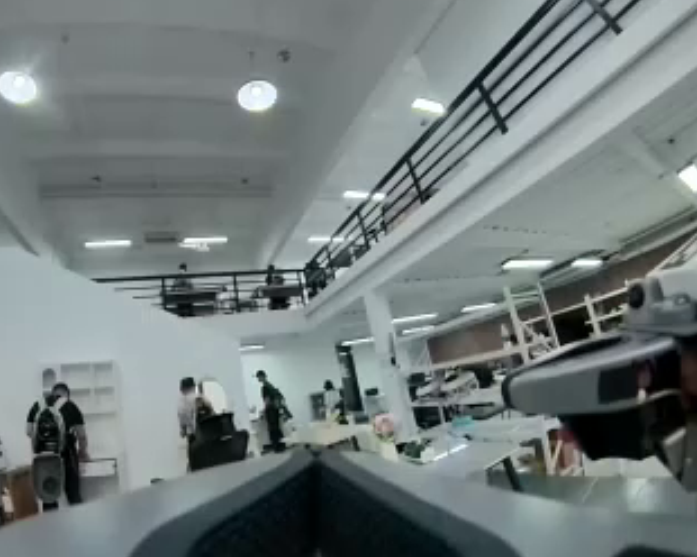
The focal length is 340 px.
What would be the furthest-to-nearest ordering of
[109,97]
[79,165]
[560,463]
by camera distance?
[79,165]
[109,97]
[560,463]

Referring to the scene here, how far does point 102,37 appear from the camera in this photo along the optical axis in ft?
11.537

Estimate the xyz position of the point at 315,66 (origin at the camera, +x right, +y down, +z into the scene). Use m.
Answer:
(-0.498, -3.577, 5.169)

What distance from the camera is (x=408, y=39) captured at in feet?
12.403

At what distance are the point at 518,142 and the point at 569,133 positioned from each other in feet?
1.413

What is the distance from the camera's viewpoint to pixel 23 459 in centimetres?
275.2

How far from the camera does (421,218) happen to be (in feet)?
12.307

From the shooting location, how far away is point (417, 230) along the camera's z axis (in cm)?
384.6

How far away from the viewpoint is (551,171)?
2.504 metres

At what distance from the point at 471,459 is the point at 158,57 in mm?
6119

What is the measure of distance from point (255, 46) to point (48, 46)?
122.36 inches

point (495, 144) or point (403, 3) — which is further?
point (403, 3)

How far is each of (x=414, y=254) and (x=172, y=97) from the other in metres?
4.838

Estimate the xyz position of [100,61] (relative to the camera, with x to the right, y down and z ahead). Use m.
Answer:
(-3.672, -3.334, 3.861)

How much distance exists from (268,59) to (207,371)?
16.192 ft

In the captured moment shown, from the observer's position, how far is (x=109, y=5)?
123.38 inches

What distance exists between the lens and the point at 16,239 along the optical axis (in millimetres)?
5232

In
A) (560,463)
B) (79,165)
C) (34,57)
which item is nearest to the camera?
(560,463)

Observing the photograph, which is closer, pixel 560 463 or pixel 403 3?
pixel 560 463

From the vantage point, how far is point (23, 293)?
11.282ft

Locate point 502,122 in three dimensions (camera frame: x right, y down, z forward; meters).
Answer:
(1.483, -1.489, 2.978)

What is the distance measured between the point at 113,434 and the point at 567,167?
18.271ft
